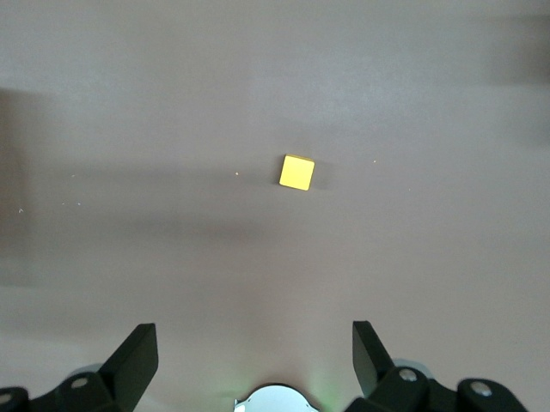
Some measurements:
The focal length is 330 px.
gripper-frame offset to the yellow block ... Right by 4.7cm, up by 7.0cm, forward by 39.8cm.
